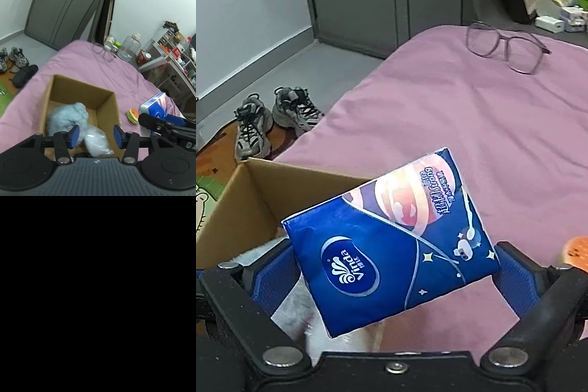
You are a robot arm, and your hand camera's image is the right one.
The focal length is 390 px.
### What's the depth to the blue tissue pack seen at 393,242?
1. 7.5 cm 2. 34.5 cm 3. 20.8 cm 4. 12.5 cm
4.

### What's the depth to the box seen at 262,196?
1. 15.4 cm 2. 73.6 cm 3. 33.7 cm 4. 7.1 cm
3.

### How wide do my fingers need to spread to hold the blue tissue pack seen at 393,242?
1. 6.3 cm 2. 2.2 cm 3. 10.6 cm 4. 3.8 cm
1.

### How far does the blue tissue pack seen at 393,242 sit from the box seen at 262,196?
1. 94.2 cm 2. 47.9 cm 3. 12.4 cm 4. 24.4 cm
4.

